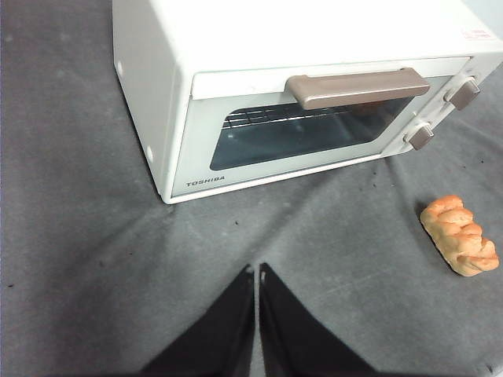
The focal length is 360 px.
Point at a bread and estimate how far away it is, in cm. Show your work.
Pixel: (470, 254)
Endpoints: (433, 201), (482, 270)
Size in pixels = sqrt((482 - 433)**2 + (270 - 201)**2) = 85 px
Physical size ~ 10.2 cm
Depth = focal length * physical size / size in pixels = 360 * 10.2 / 85 = 43.2 cm
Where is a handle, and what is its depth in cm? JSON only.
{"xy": [360, 88], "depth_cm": 28.1}
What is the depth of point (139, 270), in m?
0.349
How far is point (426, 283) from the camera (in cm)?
44.3
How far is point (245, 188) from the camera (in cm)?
44.0
